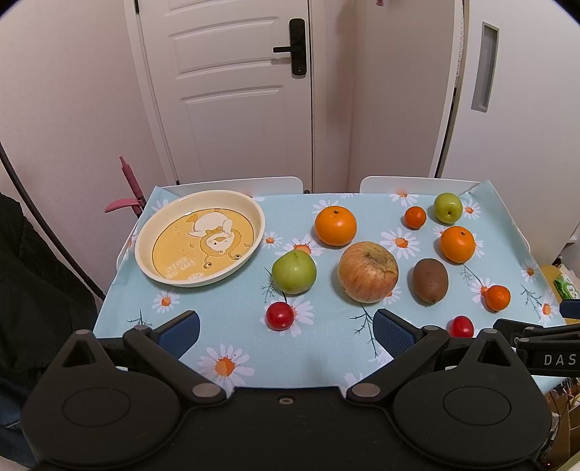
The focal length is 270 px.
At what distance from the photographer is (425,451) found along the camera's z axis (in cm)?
3.7

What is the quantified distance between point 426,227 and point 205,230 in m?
0.37

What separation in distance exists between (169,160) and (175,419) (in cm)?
152.2

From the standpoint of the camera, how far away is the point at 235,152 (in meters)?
1.33

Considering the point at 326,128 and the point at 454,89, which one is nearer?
the point at 454,89

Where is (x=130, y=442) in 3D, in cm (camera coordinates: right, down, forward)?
(-3.2, 3.9, 3.8)

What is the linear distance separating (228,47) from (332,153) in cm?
75.5

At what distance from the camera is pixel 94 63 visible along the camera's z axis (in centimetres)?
64.2

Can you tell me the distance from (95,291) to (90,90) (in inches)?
29.44

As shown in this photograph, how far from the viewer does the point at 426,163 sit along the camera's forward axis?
535 mm

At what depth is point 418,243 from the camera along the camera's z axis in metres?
0.39

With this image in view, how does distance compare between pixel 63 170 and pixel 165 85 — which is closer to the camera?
pixel 63 170

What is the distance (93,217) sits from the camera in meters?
0.81

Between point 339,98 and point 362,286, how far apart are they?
113.6cm

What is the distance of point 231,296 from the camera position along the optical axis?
0.34 meters

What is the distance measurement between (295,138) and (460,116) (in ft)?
3.14

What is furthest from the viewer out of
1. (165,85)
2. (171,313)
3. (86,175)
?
(165,85)

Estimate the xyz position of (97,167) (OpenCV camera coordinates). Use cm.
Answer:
(-72.1, -32.0, 81.1)

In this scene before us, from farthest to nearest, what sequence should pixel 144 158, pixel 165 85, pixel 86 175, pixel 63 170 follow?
pixel 144 158
pixel 165 85
pixel 86 175
pixel 63 170

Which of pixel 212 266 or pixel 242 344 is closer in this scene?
pixel 242 344

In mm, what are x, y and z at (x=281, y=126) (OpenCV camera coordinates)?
(-27, -612, 1228)

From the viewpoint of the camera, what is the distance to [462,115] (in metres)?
0.42

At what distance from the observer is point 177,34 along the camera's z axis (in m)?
0.85
